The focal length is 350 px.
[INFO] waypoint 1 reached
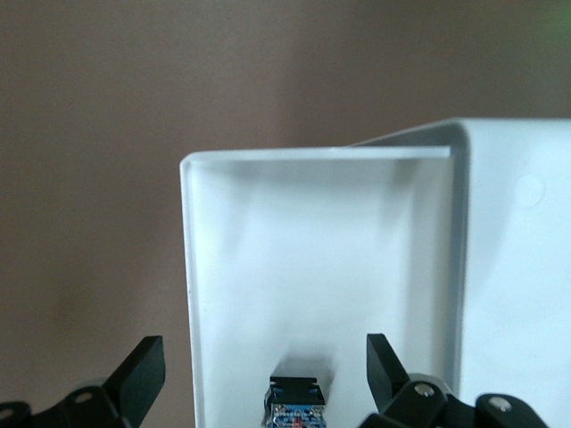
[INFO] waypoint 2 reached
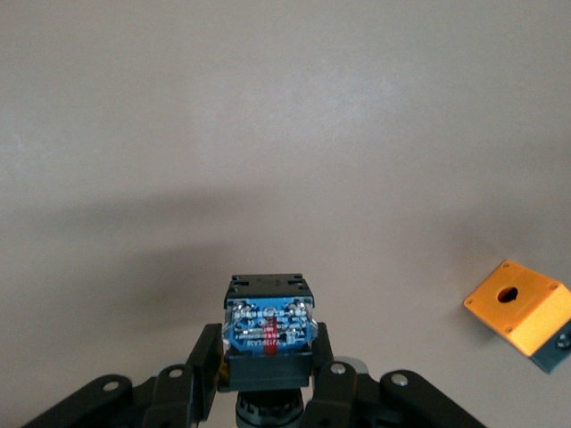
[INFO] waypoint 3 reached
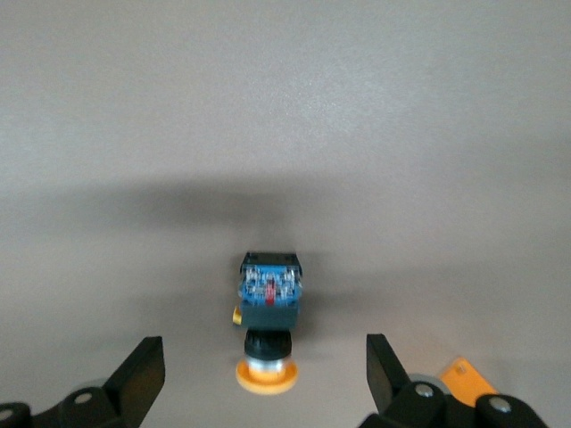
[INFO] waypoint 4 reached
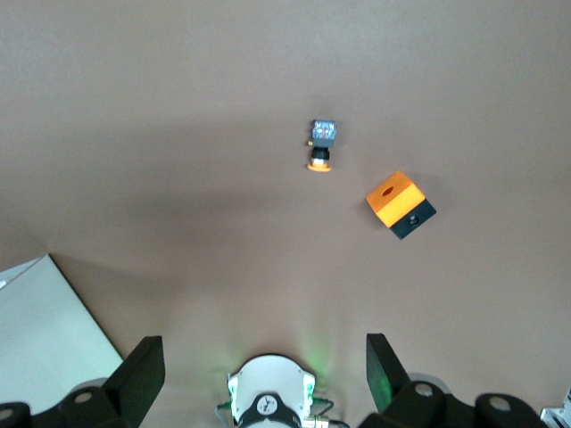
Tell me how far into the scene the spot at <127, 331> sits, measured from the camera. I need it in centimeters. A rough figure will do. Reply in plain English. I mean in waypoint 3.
Roughly 23 centimetres from the viewpoint.
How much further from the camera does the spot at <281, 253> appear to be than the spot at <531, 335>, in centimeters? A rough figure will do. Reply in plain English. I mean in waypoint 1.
6 centimetres behind.
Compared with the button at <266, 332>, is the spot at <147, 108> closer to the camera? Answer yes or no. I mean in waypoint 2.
no
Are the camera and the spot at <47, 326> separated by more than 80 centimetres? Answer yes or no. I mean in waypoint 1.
no
